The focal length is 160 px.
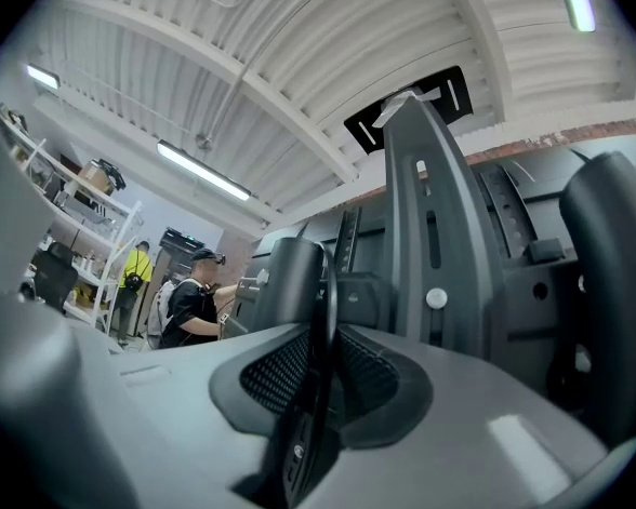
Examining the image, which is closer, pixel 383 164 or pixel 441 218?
pixel 441 218

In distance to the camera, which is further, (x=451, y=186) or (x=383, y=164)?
(x=383, y=164)

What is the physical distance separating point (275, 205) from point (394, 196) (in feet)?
7.99

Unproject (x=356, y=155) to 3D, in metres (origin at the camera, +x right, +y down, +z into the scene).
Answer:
(0.345, -0.915, 1.332)

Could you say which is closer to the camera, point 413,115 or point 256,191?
point 413,115

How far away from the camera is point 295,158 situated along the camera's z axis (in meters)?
1.51

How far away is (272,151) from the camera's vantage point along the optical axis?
146.7cm

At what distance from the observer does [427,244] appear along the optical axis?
0.09 meters

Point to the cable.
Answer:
(323,393)

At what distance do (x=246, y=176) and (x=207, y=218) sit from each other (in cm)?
108.9

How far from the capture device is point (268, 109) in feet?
2.93

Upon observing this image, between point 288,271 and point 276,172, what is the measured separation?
192.4 cm

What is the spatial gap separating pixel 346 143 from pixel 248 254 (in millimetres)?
2267

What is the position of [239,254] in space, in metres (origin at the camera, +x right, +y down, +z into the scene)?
(-1.515, 0.006, 3.021)

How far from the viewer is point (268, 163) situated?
1620 millimetres

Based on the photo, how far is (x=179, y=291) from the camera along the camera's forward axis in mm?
874

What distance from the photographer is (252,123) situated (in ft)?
3.91

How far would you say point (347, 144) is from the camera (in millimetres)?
1249
